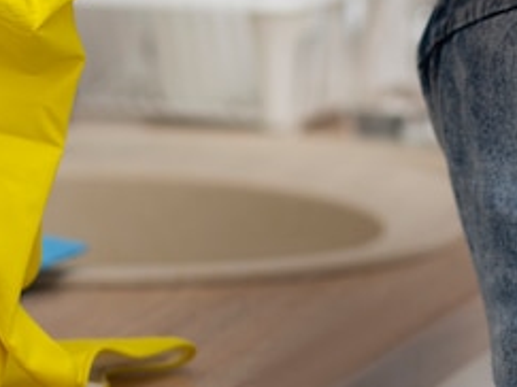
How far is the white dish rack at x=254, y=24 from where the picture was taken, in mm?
2254 mm
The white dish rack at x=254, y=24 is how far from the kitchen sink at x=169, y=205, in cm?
20.2 cm
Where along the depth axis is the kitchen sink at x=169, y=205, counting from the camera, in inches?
83.3 in
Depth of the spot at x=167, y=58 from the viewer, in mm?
2307 mm
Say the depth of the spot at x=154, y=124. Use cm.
235.7 cm
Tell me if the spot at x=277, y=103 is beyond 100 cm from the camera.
Yes
